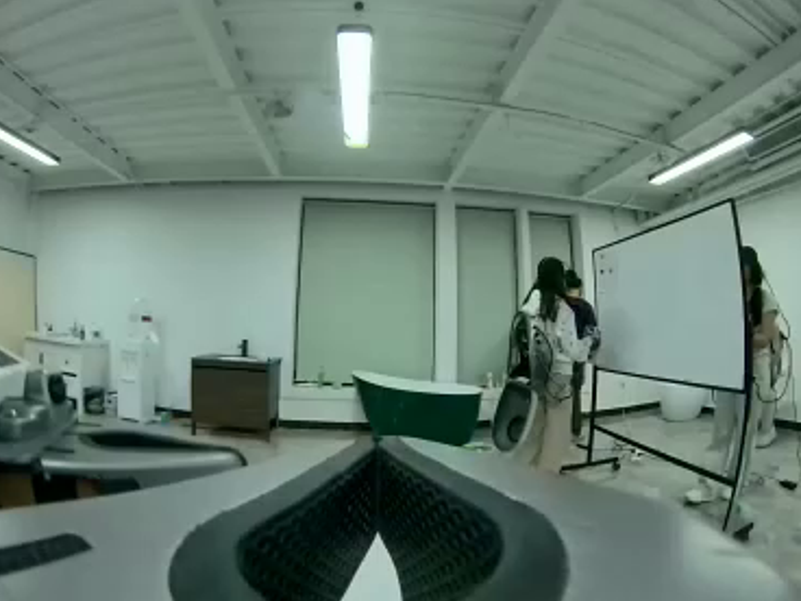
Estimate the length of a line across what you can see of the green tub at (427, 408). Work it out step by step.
Real span ≈ 117.0 cm
Opposite edges: (362, 403), (477, 418)
Apparent span = √((477 − 362)² + (418 − 403)²) = 116 px
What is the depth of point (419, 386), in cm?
308.0
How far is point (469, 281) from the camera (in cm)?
410.1
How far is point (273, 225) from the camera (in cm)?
400.9
